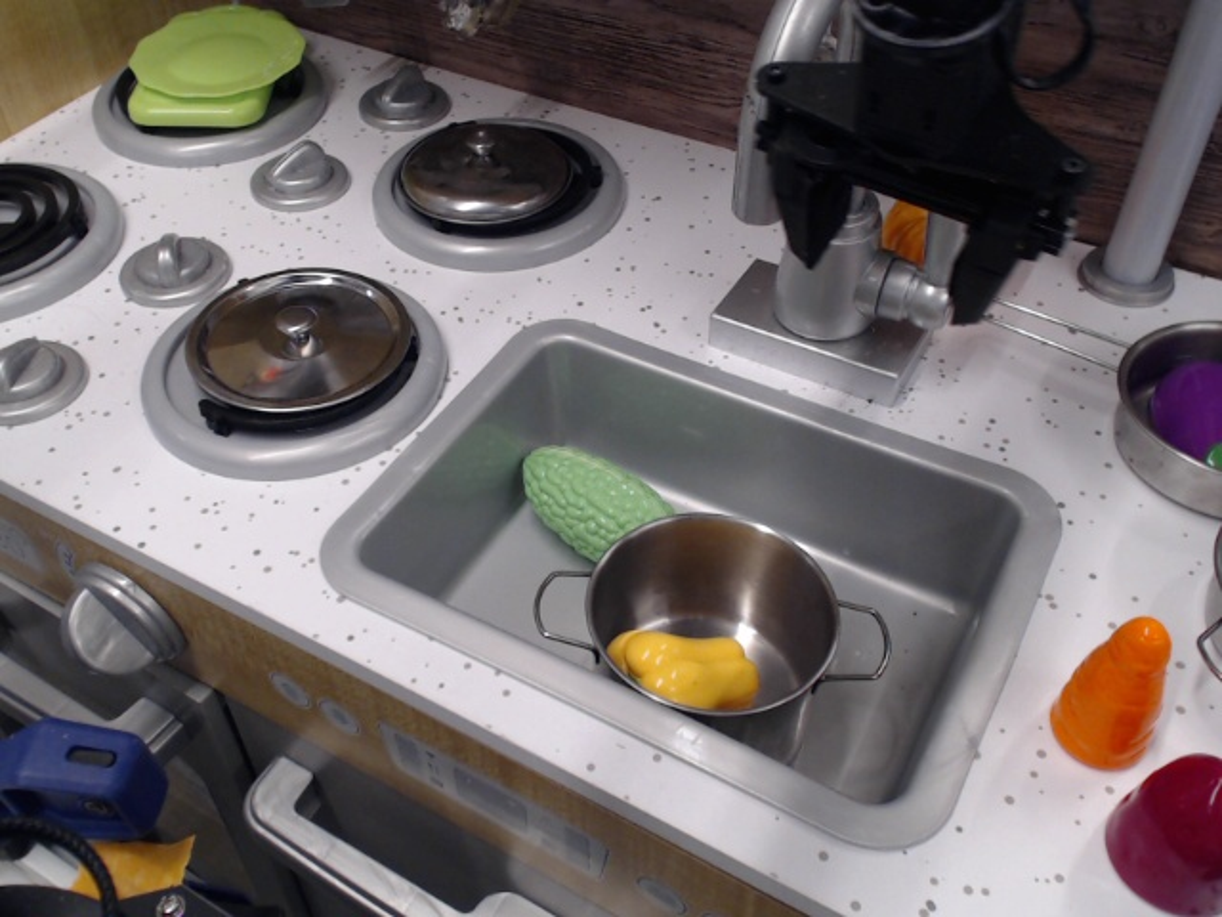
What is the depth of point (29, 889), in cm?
27.2
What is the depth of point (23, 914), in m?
0.27
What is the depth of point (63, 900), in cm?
27.0
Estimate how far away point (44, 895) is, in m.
0.27
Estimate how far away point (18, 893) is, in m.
0.27
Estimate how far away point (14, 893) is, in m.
0.27
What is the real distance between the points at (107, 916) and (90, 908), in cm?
0.5
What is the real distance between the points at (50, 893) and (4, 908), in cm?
1.0
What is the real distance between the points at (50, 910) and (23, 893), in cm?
0.9
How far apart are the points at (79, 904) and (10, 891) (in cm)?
1.8
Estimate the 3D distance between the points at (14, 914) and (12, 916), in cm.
0.1
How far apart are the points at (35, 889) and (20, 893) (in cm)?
0.3
